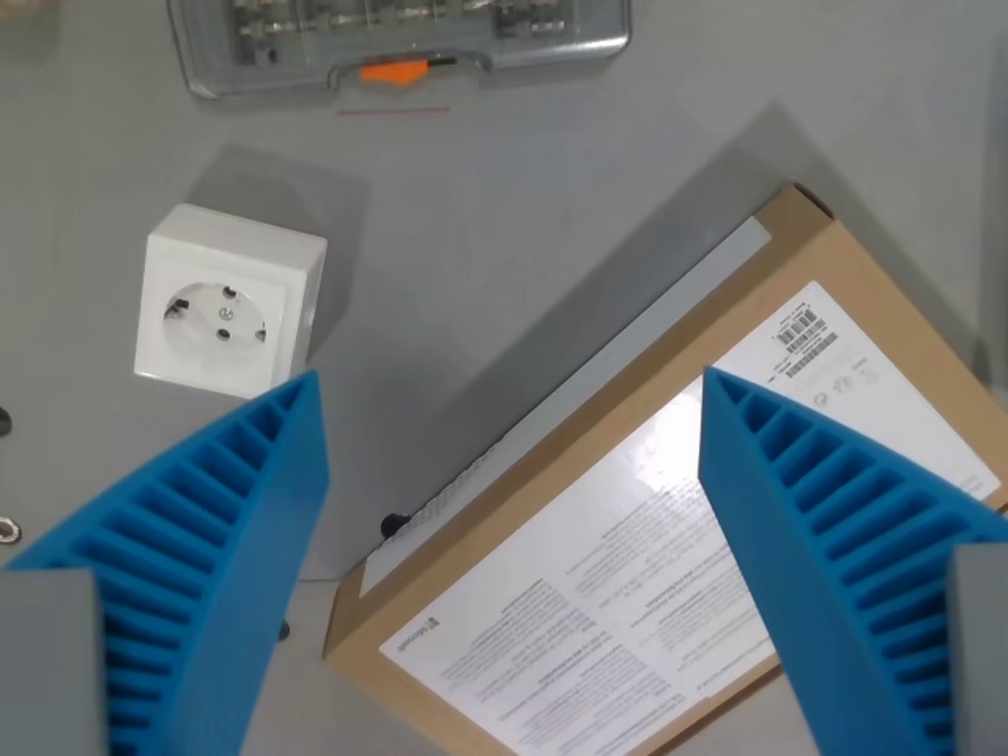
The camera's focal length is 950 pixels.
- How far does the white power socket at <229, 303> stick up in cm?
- around 5.0 centimetres
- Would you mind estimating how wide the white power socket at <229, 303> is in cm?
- around 6.7 centimetres
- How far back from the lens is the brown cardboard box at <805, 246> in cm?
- around 35.5 centimetres
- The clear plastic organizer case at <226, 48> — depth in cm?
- around 36.5 centimetres
